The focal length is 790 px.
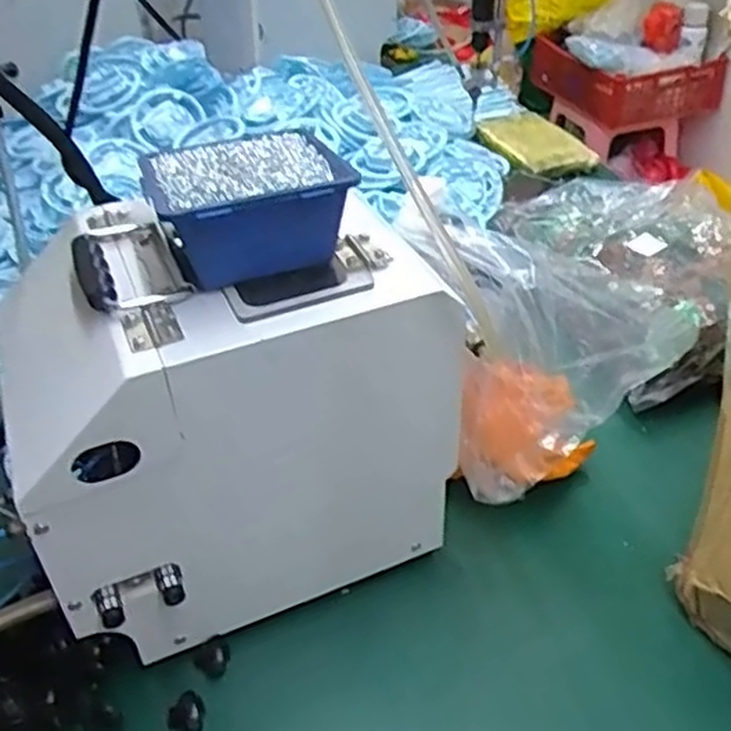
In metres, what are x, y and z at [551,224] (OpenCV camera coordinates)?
(0.248, -0.187, 1.044)

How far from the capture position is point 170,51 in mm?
1372

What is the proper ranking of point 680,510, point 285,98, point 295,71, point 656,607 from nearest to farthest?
point 656,607
point 680,510
point 285,98
point 295,71

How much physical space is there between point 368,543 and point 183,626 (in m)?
0.152

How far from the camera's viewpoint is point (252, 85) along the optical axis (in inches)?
52.41

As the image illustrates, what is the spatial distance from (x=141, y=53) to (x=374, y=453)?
1.107m

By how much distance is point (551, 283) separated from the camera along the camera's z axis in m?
0.589

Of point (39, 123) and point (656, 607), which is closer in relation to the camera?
point (39, 123)

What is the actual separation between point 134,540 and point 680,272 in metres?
0.656

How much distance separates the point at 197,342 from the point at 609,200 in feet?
2.450

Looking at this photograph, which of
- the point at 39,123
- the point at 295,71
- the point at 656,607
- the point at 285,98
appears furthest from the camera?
the point at 295,71

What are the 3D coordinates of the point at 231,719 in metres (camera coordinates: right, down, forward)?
(-0.098, 0.260, 0.590)

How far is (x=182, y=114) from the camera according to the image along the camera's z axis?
1239 millimetres

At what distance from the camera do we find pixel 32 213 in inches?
45.49

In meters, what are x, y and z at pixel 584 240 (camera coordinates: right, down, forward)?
(0.276, -0.157, 0.985)

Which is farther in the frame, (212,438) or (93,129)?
(93,129)

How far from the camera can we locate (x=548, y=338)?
23.78 inches

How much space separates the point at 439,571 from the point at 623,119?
2.047 m

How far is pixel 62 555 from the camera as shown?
50.8 centimetres

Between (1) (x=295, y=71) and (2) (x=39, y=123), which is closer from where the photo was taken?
(2) (x=39, y=123)

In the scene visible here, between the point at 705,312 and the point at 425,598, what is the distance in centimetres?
41.6

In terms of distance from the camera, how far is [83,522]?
0.496m

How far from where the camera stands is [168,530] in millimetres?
535
